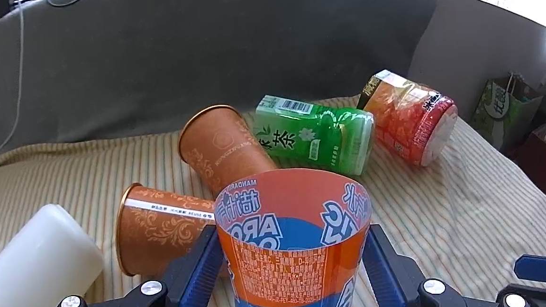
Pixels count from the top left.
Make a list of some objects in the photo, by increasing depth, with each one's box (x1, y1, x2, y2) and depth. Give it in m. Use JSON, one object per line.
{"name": "brown paper cup", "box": [115, 183, 214, 278], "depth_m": 0.171}
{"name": "brown paper cup", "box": [178, 105, 278, 196], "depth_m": 0.241}
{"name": "green bottle", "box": [253, 95, 374, 175], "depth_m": 0.268}
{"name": "cardboard box", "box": [470, 75, 543, 152], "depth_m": 0.569}

